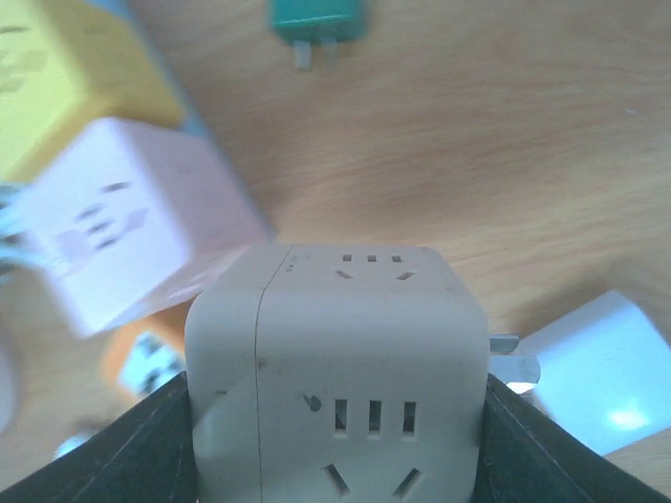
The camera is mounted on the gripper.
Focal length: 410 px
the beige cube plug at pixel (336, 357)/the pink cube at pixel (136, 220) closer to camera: beige cube plug
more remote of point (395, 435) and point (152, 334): point (152, 334)
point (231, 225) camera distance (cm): 17.7
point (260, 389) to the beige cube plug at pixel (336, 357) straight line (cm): 1.5
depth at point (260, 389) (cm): 7.4
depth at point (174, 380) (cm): 8.1
